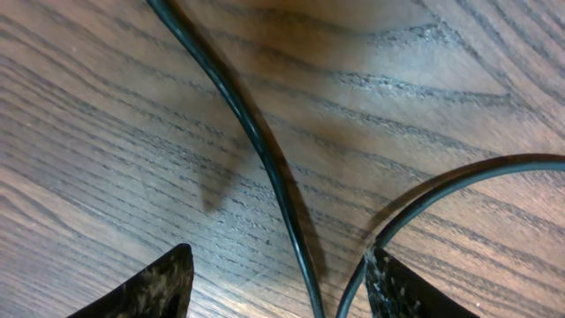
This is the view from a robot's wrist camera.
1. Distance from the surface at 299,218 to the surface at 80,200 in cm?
8.4
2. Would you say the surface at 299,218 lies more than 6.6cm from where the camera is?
Yes
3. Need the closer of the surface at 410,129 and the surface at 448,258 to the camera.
surface at 410,129
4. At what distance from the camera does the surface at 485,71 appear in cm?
8.6
